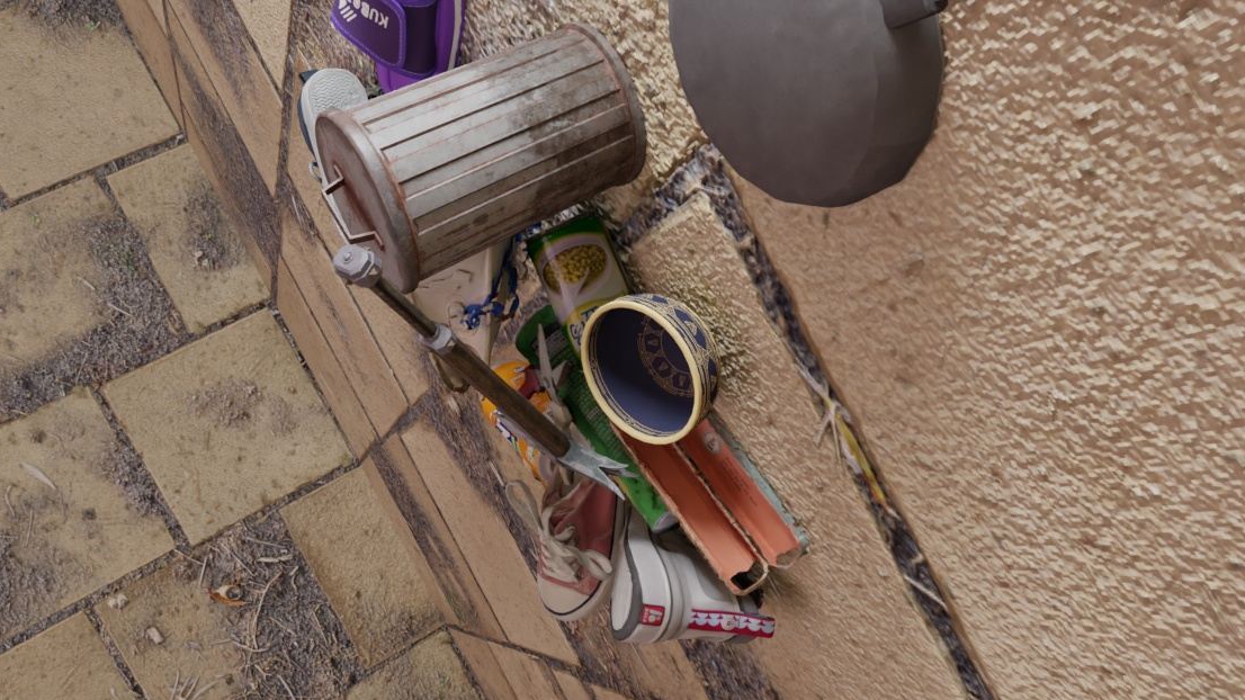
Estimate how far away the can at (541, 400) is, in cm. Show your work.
Edge pixels: (506, 361), (541, 481)
Actual span across the line of sight ≈ 13.2 cm
Span in pixels = √((541 - 506)² + (481 - 361)²) = 125 px
Focal length ≈ 1030 px
Distance = focal length × actual span / span in pixels = 1030 × 13.2 / 125 = 108.8 cm
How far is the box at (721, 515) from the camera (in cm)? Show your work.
Edge pixels: (613, 424), (739, 594)
Actual span across the line of sight ≈ 16.7 cm
Span in pixels = √((739 - 613)² + (594 - 424)²) = 212 px
Distance = focal length × actual span / span in pixels = 1030 × 16.7 / 212 = 81.1 cm
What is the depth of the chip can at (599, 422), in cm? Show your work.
Edge pixels: (527, 320), (675, 522)
Actual span across the line of sight ≈ 21.9 cm
Span in pixels = √((675 - 527)² + (522 - 320)²) = 250 px
Distance = focal length × actual span / span in pixels = 1030 × 21.9 / 250 = 90.2 cm
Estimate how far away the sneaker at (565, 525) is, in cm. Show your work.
Edge pixels: (541, 450), (595, 609)
Actual span across the line of sight ≈ 16.5 cm
Span in pixels = √((595 - 541)² + (609 - 450)²) = 168 px
Distance = focal length × actual span / span in pixels = 1030 × 16.5 / 168 = 101.2 cm
